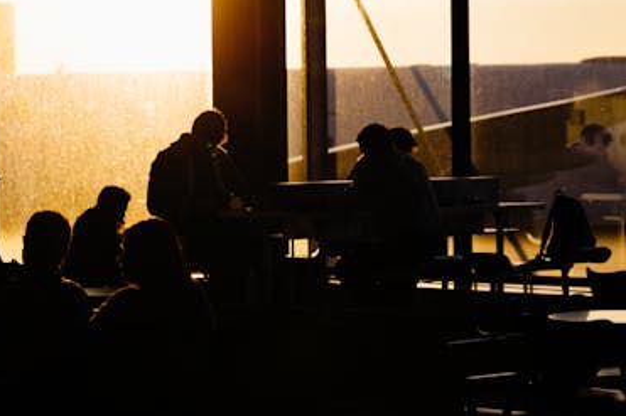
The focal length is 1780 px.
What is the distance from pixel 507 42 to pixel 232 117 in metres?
2.54

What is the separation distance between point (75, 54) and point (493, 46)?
3539mm

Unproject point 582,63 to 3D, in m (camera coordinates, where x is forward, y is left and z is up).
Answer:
(13.42, -2.02, 1.09)

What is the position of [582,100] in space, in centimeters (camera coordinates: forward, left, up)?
(1346, -203, 81)

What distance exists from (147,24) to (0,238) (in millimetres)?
2219

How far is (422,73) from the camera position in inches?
555

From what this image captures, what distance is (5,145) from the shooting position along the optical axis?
14.9m

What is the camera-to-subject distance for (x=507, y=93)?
45.0 ft

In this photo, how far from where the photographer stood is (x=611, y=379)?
940 cm

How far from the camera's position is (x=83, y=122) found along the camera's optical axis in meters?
14.9

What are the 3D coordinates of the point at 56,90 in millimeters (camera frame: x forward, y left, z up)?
(14879, 2158, 994)

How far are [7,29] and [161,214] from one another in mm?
3249

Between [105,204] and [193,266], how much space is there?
2.72m

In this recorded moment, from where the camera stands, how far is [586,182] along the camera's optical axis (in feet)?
44.3

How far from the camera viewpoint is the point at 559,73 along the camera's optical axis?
13.6 metres

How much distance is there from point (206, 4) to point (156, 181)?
2980mm

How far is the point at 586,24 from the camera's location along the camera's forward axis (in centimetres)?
1332

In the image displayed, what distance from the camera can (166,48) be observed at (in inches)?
585
